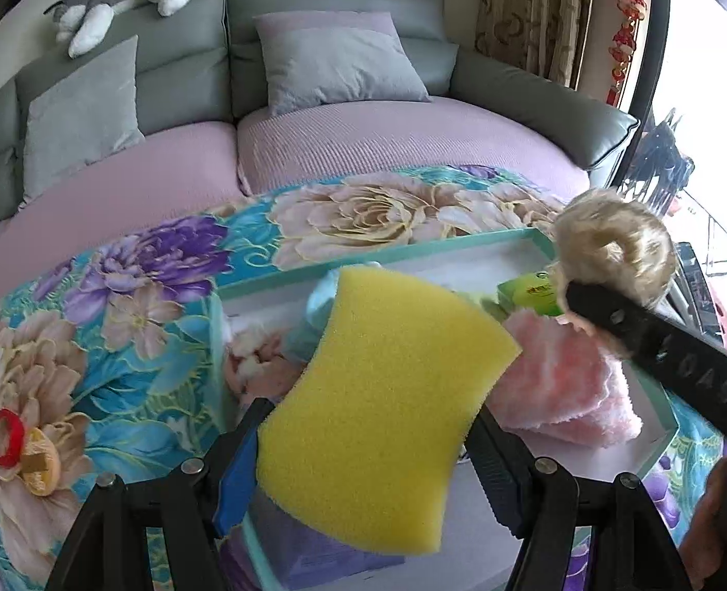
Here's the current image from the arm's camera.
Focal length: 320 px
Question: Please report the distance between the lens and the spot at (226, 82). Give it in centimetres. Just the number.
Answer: 69.6

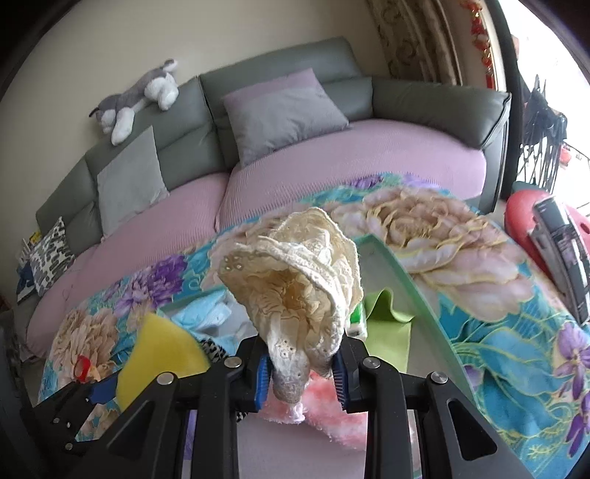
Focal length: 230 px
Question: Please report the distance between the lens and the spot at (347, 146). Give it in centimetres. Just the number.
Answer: 55.7

